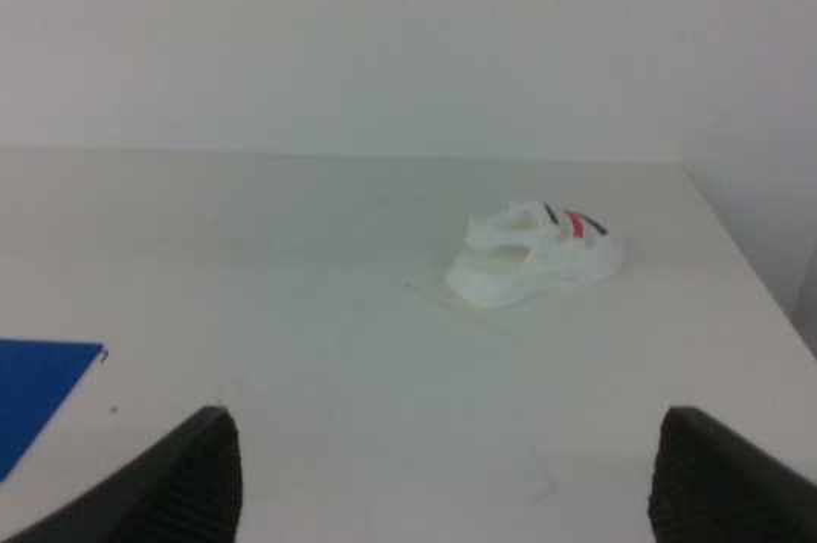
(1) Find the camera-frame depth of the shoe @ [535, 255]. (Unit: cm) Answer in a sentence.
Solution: The shoe @ [535, 255] lies at roughly 43.2 cm from the camera.
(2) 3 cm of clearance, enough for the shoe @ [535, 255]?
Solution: No
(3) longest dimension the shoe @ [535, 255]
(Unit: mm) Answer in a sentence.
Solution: The longest visible dimension of the shoe @ [535, 255] is 107 mm.
